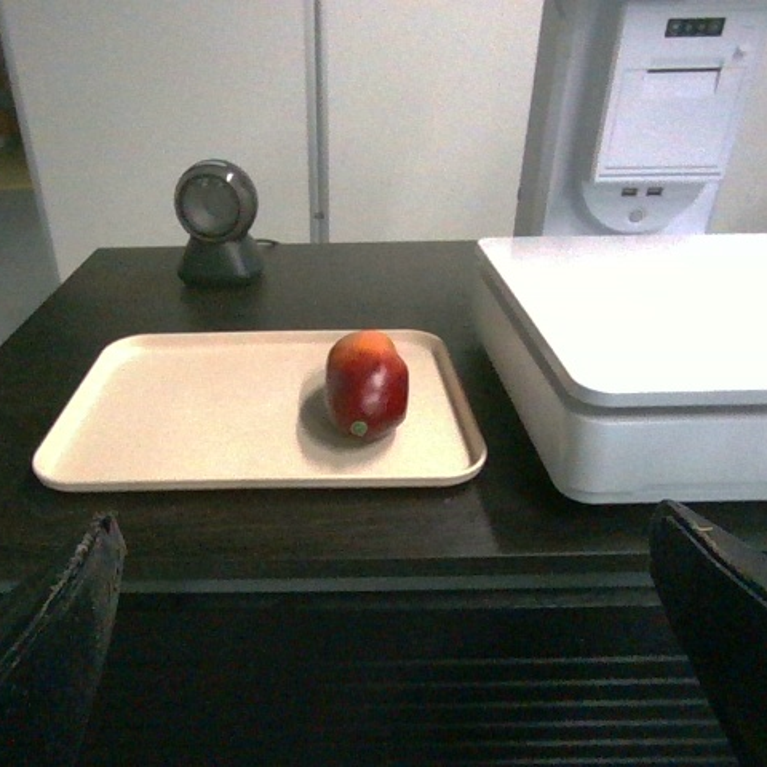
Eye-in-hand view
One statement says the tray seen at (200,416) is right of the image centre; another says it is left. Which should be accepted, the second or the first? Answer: the second
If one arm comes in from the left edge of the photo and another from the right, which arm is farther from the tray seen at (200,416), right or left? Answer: right
